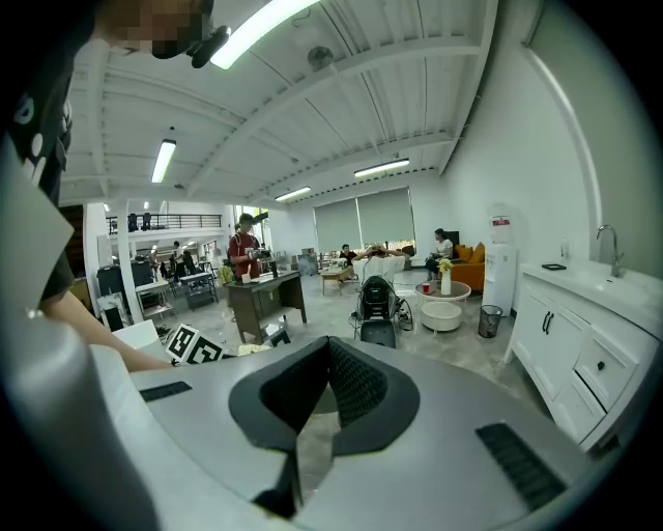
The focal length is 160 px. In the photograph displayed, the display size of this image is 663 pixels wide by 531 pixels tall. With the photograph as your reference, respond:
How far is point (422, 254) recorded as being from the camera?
4086 millimetres

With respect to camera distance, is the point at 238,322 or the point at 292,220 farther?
the point at 292,220

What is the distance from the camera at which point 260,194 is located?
4.012 m

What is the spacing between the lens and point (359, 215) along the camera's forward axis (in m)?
4.676

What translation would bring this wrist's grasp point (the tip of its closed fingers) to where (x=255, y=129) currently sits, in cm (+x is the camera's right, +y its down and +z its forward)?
(-95.1, -173.5, 140.0)

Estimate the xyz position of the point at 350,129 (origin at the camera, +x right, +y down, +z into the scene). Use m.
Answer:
(0.310, -2.148, 2.069)

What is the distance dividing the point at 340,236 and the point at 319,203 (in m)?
1.312

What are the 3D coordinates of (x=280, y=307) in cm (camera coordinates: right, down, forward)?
(-73.0, 64.3, 213.0)

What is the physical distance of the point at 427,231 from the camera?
12.795 ft

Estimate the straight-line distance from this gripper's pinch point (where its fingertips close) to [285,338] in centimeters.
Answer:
78.6

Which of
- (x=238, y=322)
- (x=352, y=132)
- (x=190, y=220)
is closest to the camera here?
(x=238, y=322)

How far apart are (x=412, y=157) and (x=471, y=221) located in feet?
6.342

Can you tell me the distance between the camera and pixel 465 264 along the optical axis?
189.6 centimetres

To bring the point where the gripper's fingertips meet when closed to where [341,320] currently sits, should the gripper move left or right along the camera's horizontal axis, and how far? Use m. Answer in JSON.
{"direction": "right", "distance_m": 0.139}

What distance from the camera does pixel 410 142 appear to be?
226.3 cm

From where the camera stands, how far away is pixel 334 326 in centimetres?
190.8

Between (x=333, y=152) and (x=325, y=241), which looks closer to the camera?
(x=333, y=152)

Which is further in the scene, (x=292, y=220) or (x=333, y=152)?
(x=292, y=220)

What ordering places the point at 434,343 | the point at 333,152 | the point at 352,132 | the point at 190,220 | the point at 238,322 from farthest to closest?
1. the point at 190,220
2. the point at 333,152
3. the point at 352,132
4. the point at 238,322
5. the point at 434,343

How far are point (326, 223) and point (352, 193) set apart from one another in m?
1.274

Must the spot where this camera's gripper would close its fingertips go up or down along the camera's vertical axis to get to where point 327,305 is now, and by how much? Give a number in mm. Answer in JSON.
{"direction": "down", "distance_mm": 679}

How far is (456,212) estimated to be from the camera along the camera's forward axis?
302.8 centimetres

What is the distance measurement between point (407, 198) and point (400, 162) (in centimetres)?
164.9

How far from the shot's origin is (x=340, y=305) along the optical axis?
2.547 metres

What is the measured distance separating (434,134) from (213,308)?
5.419 metres

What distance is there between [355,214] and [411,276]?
2454 mm

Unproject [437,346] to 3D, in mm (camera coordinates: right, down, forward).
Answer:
(979, 779, 1180)
